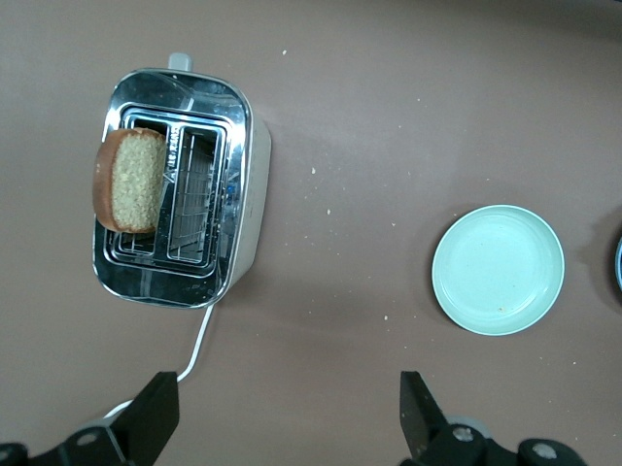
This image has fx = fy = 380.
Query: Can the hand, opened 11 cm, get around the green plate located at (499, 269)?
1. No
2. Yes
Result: 1.
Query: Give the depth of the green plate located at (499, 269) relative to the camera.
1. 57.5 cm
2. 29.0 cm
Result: 1.
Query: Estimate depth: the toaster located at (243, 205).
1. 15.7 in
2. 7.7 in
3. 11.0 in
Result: 1.
